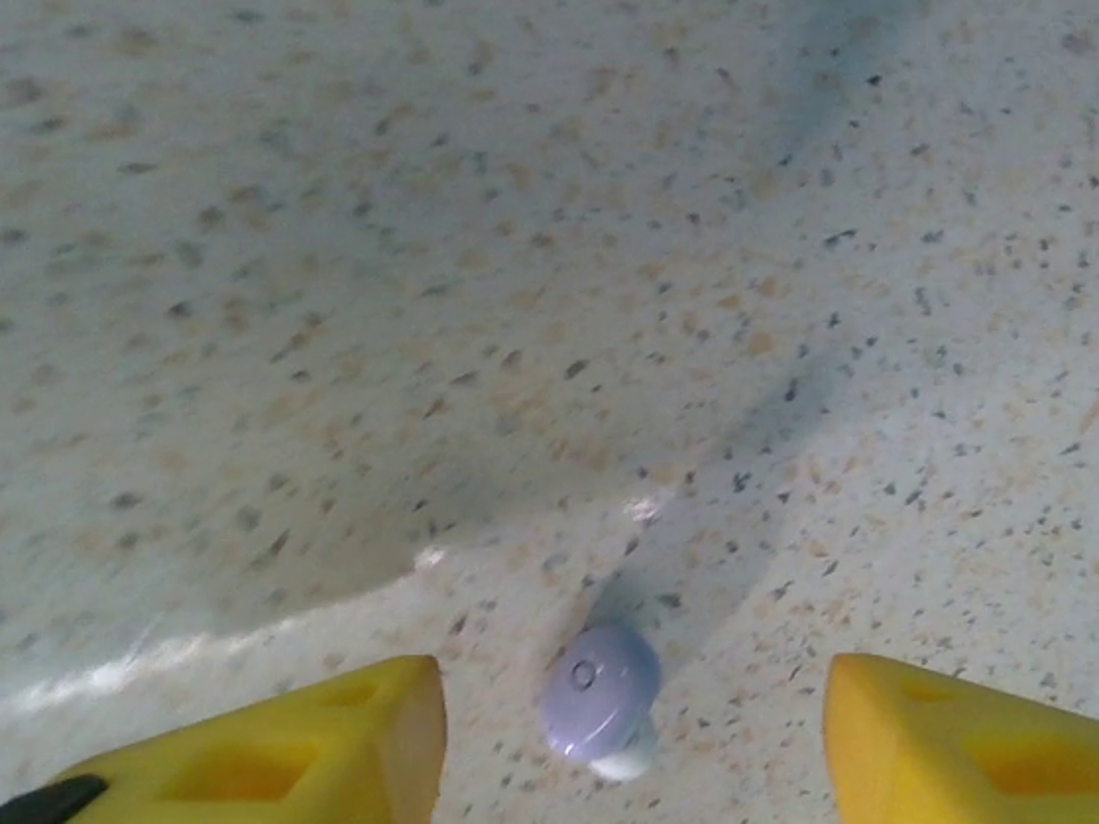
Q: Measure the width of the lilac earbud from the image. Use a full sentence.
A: Width-wise, the lilac earbud comes in at 0.7 inches.
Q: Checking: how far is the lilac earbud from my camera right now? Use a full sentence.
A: Relative to the camera, the lilac earbud sits at a depth of 4.6 inches.
